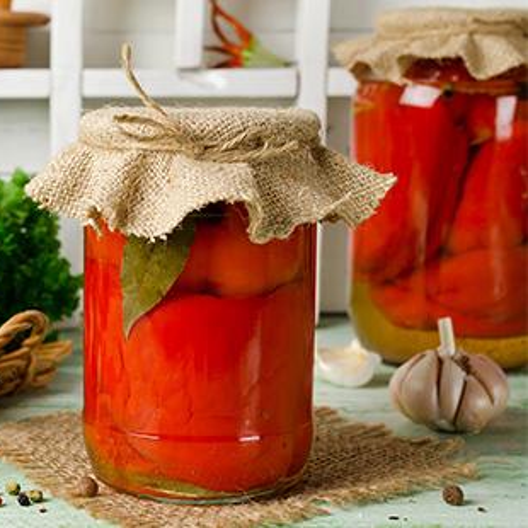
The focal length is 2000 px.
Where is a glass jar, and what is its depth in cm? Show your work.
Pixel: (203, 368)
Edge pixels: (169, 498), (244, 208)
Span in the image = √((244 - 169)² + (498 - 208)²) = 300 px
Real span ≈ 12.3 cm
Depth = focal length · real span / span in the image = 2000 · 12.3 / 300 = 82.0 cm
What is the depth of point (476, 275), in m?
1.06
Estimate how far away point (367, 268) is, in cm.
109.4
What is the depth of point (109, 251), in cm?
82.8
